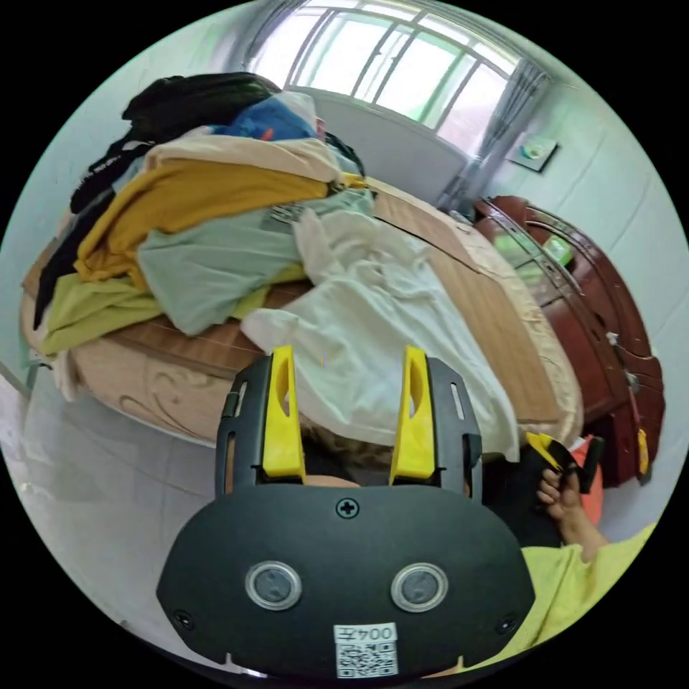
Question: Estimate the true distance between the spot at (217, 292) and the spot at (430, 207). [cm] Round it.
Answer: about 196 centimetres

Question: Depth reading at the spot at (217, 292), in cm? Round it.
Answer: about 28 centimetres

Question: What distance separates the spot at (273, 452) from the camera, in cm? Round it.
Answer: about 6 centimetres

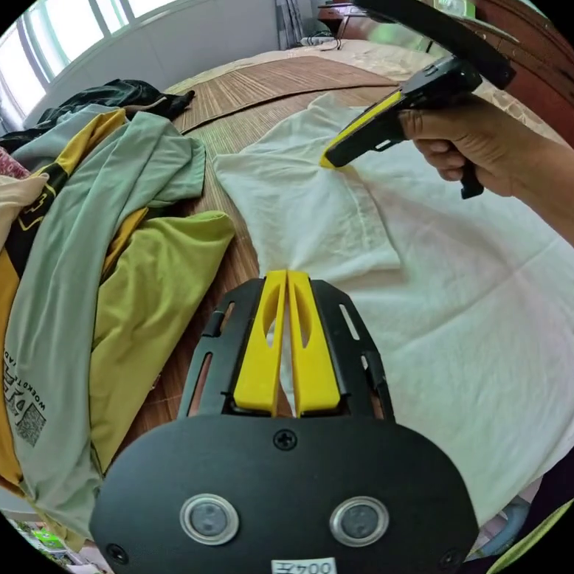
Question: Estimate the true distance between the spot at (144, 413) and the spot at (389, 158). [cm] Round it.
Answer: about 48 centimetres

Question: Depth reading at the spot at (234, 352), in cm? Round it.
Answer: about 8 centimetres

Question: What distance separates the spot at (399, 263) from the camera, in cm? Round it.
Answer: about 20 centimetres

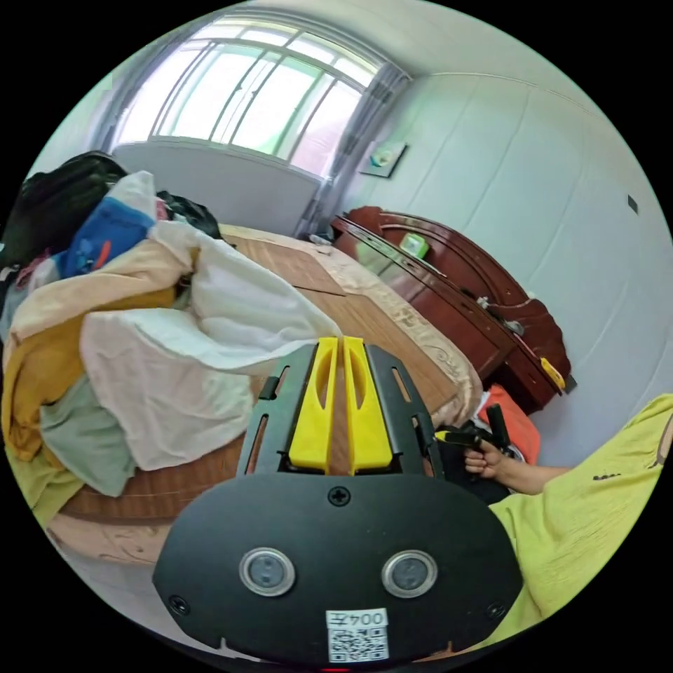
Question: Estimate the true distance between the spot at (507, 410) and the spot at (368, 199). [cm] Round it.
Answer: about 252 centimetres

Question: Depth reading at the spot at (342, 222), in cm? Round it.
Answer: about 210 centimetres

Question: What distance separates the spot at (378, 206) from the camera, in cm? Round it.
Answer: about 192 centimetres

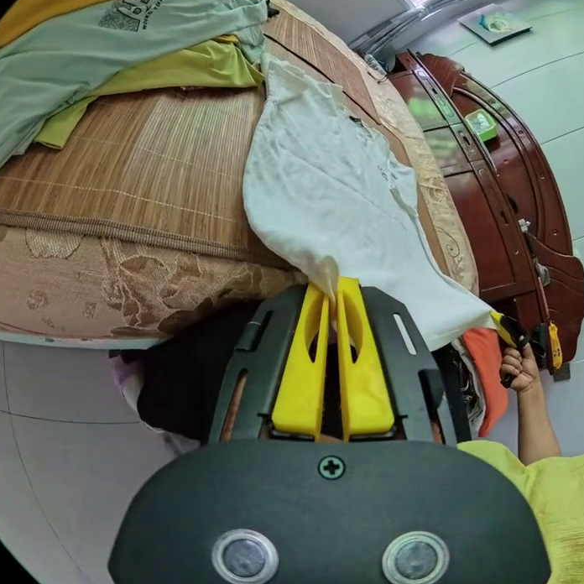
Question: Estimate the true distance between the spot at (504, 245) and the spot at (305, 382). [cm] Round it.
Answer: about 132 centimetres

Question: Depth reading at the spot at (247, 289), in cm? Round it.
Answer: about 32 centimetres

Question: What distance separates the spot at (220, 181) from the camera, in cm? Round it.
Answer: about 32 centimetres

